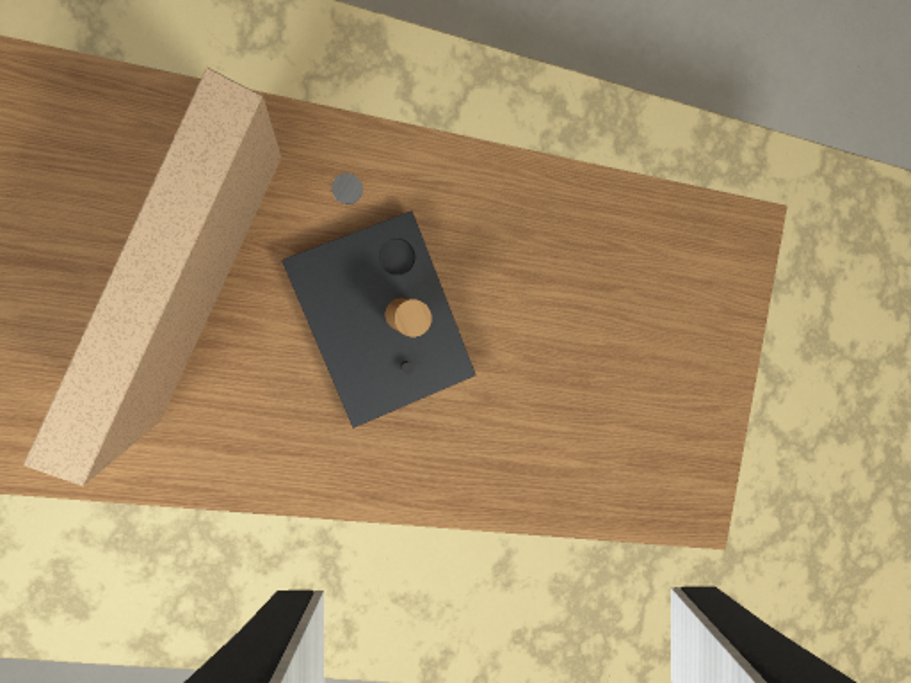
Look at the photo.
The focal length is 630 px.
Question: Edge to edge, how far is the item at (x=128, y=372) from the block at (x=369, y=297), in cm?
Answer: 3 cm.

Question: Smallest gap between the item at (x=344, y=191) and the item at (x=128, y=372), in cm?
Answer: 4 cm.

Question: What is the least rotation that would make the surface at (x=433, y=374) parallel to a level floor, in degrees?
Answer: 0 degrees.

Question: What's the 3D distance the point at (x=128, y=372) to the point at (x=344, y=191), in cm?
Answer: 24 cm.

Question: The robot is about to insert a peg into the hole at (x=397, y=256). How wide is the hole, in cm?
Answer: 3 cm.

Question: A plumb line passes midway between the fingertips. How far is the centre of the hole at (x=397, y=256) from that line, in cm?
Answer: 9 cm.

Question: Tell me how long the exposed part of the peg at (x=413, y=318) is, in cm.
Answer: 6 cm.

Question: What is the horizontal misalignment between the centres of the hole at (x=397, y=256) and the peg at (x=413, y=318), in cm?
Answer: 5 cm.

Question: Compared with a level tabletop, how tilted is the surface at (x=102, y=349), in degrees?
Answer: 0 degrees.

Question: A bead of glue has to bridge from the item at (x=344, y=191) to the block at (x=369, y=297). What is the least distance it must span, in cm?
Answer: 2 cm.

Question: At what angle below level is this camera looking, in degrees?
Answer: 77 degrees.

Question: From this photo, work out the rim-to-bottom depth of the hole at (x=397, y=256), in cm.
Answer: 1 cm.

